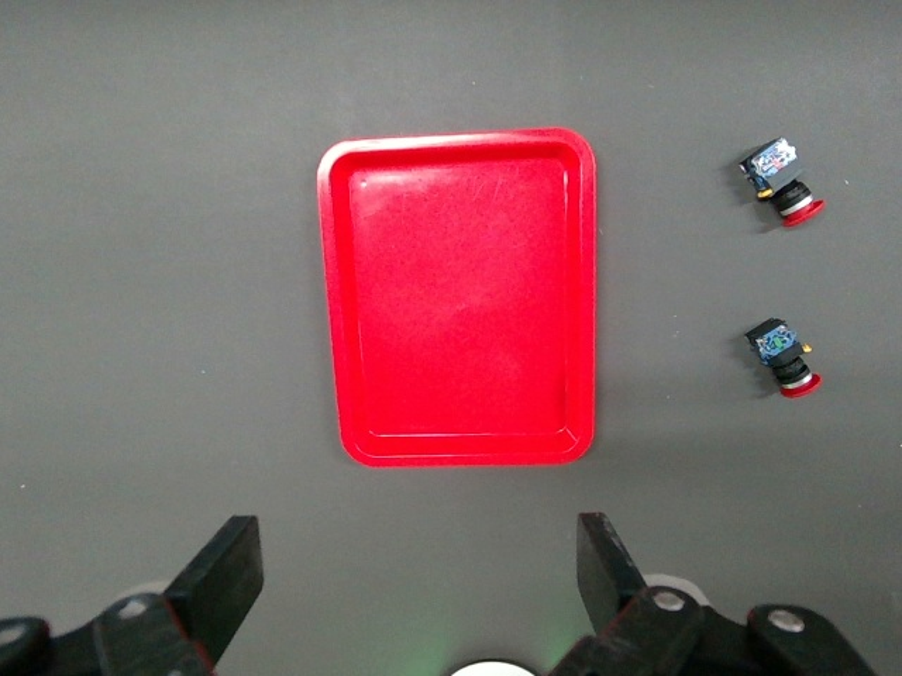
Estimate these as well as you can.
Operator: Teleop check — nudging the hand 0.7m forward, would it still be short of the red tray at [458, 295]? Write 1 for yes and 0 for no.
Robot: 0
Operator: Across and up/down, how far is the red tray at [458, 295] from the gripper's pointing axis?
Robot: Right 13mm, up 77mm
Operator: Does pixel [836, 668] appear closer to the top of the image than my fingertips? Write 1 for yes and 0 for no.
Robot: 0
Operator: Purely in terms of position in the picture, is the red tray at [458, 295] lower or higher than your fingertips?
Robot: Higher
